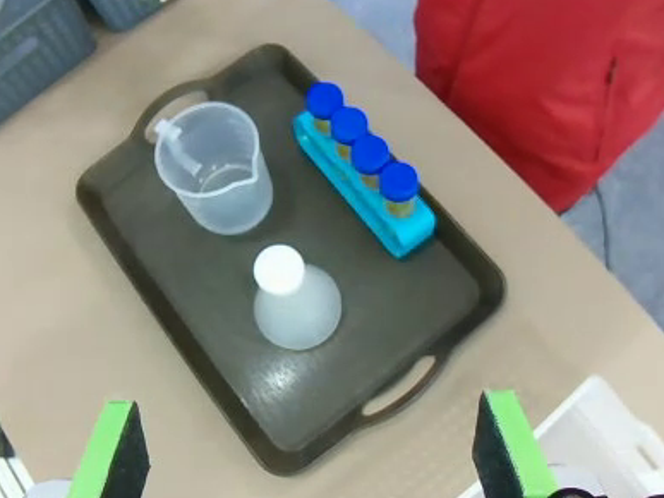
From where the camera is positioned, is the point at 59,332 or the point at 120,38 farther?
the point at 120,38

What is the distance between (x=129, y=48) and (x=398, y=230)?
0.425 metres

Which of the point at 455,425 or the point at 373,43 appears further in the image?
the point at 373,43

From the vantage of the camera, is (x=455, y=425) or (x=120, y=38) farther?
(x=120, y=38)

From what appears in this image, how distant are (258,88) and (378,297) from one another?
27.7 cm

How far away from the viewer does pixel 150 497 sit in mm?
558

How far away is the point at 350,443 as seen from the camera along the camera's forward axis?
22.23 inches

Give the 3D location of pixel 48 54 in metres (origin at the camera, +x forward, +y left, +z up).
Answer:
(0.673, 0.340, 0.234)

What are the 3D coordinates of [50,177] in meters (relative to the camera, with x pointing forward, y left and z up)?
(0.679, 0.330, 0.083)

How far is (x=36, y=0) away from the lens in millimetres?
761

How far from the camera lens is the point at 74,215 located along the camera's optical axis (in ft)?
2.168

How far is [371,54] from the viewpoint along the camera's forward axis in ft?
2.290

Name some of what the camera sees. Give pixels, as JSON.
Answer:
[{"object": "beaker", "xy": [213, 167]}]

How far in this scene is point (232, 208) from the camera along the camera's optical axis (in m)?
0.568

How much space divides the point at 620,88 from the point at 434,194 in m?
0.219

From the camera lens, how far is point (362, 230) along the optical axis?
0.626 meters

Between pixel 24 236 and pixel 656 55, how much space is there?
69.2cm

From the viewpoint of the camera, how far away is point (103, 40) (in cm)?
73.8
